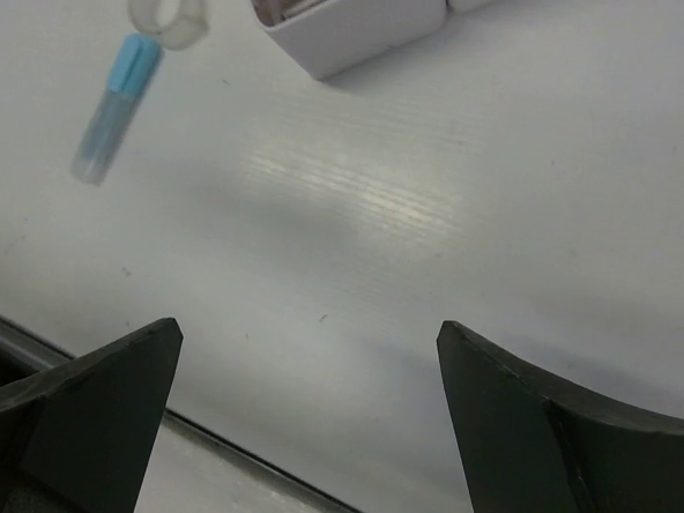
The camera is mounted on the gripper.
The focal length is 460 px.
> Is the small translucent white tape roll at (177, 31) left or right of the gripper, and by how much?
Left by 10.4 centimetres
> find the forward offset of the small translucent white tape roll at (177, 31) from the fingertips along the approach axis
Approx. 26.5 centimetres
